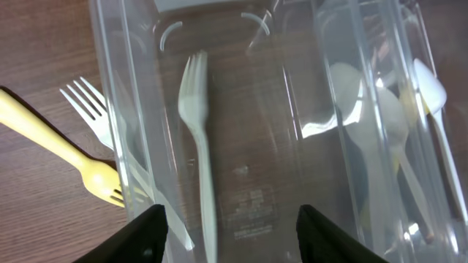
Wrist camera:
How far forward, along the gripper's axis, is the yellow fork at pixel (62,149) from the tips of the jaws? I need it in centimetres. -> approximately 10.0cm
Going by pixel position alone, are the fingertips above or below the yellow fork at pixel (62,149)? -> below
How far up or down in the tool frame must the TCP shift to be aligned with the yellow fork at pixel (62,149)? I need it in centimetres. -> down: 2.8cm
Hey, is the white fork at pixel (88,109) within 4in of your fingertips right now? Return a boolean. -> false
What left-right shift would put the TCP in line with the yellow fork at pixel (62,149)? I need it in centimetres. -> left: 14.4cm
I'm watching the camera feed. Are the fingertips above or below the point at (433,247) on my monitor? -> above
